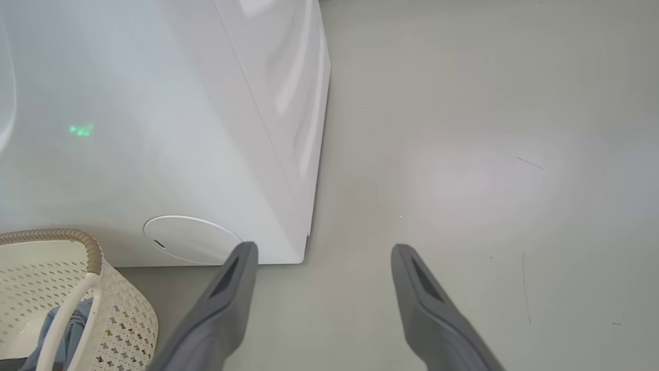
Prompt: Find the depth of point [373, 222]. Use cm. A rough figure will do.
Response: I'd estimate 39 centimeters.

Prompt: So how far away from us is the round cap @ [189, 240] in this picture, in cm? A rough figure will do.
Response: The camera is 33 centimeters from the round cap @ [189, 240].

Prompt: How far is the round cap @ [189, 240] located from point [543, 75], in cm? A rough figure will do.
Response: 53 centimeters

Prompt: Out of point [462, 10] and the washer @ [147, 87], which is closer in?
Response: The washer @ [147, 87] is closer to the camera.

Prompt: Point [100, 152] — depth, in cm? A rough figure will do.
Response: The depth is 24 centimeters.

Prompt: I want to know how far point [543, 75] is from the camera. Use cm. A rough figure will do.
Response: I'd estimate 50 centimeters.

